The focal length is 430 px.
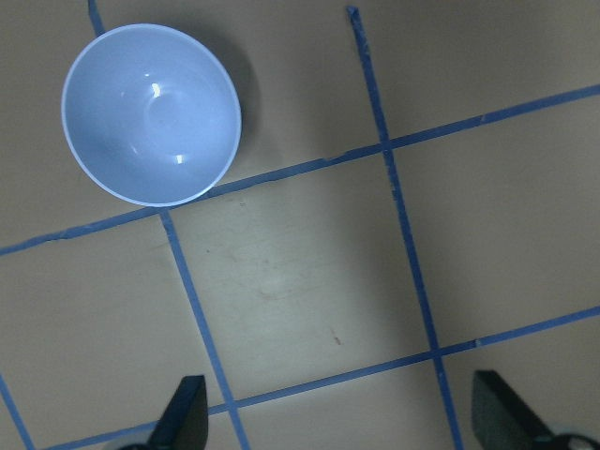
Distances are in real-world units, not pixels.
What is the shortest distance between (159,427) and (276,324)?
1.150 feet

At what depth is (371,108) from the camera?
419mm

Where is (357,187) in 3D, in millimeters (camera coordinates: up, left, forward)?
(37, -54, 434)

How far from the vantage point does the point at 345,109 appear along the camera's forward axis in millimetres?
418

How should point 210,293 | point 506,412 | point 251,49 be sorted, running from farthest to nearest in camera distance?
point 210,293, point 251,49, point 506,412

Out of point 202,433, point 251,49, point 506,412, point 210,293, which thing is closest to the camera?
point 506,412

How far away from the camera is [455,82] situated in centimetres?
41.8

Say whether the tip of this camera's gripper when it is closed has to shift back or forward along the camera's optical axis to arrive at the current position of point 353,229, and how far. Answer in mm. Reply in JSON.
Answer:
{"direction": "forward", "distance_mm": 282}

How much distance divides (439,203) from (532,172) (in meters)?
0.100

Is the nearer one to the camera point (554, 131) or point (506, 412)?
point (506, 412)

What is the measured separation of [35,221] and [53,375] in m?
0.167

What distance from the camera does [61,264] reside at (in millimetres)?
436

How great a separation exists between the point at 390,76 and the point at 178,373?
0.376m

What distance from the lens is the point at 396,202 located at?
0.438 metres

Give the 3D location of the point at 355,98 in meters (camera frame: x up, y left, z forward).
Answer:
(0.120, -0.050, 0.417)

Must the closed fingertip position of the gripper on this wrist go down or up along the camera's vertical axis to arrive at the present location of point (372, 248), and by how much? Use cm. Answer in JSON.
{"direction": "up", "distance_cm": 3.3}

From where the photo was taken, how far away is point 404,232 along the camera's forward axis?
445 millimetres

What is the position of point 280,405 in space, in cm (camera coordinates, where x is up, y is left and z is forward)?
(-20.0, 2.6, 47.8)

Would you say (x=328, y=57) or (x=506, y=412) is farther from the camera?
(x=328, y=57)

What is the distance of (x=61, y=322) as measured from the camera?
44.9 centimetres

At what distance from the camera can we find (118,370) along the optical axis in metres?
0.462

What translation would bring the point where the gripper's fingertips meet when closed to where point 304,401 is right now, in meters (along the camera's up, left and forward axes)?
(-0.138, 0.012, 0.319)

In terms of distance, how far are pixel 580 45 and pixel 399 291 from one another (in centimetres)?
29.7

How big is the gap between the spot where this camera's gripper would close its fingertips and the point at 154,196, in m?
0.277

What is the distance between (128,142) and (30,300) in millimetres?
201

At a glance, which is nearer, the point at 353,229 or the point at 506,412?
the point at 506,412

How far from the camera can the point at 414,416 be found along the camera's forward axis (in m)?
0.489
